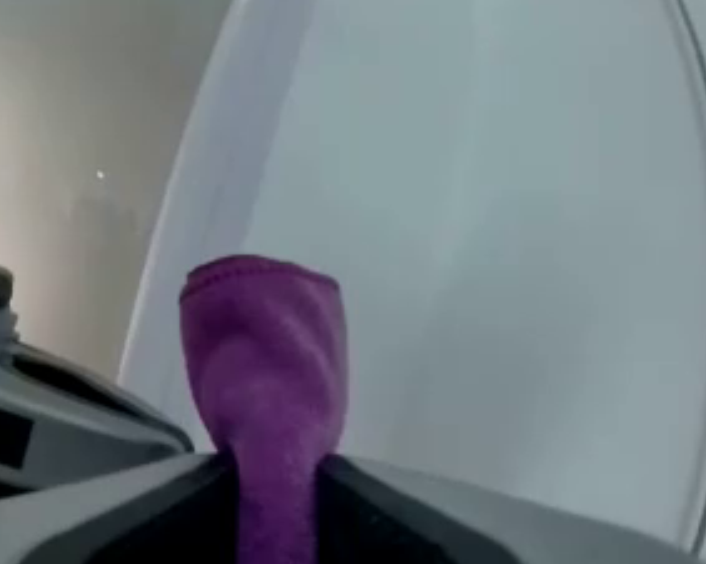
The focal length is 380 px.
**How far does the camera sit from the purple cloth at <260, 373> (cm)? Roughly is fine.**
The purple cloth at <260, 373> sits 11 cm from the camera.

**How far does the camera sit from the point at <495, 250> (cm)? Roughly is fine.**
The point at <495, 250> sits 40 cm from the camera.

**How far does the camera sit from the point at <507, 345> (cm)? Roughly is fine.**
The point at <507, 345> sits 36 cm from the camera.

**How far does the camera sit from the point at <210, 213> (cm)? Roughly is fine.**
The point at <210, 213> sits 30 cm from the camera.

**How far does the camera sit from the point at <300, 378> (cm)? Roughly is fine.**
The point at <300, 378> sits 11 cm from the camera.

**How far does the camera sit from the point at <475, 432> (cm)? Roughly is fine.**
The point at <475, 432> sits 37 cm from the camera.

